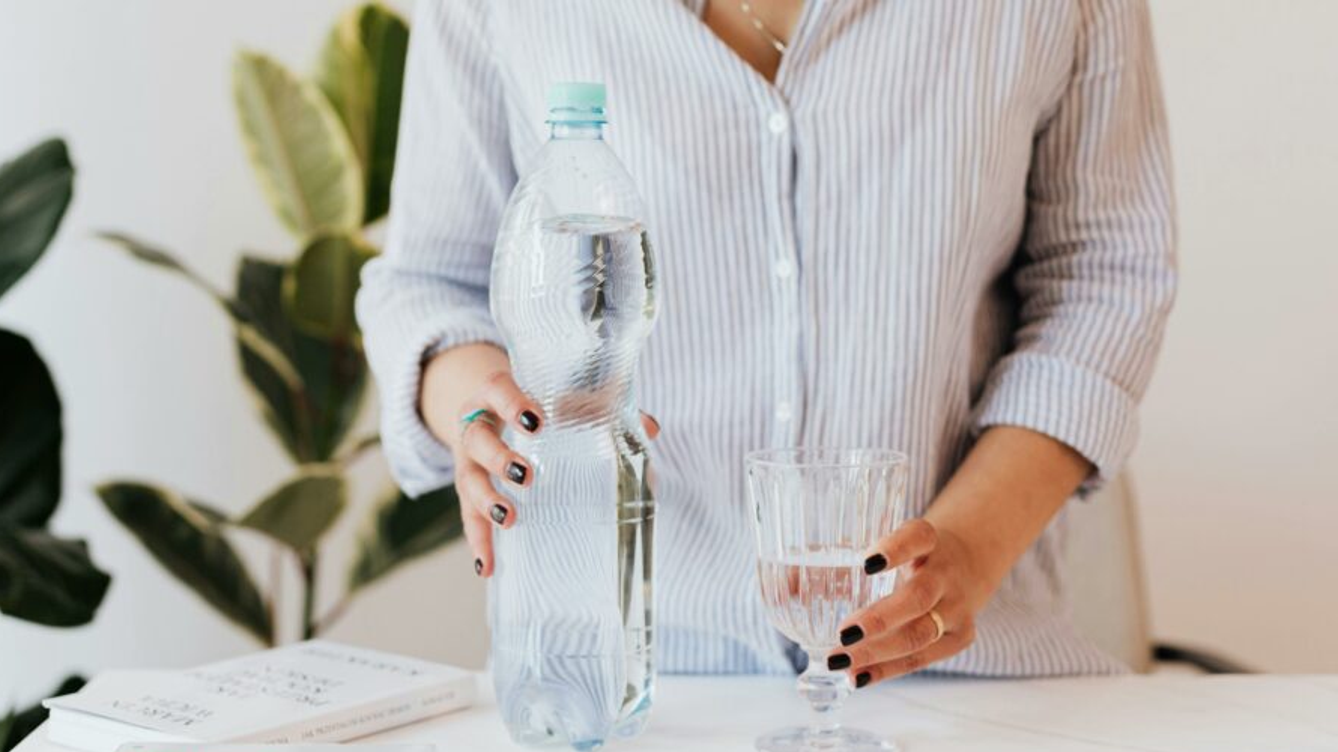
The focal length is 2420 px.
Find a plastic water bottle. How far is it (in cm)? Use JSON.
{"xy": [576, 442], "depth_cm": 112.7}
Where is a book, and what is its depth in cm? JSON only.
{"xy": [260, 698], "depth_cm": 118.2}
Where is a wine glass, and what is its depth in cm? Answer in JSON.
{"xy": [823, 576], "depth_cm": 111.9}
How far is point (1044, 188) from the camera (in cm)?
137.2
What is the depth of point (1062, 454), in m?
1.307
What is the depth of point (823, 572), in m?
1.120
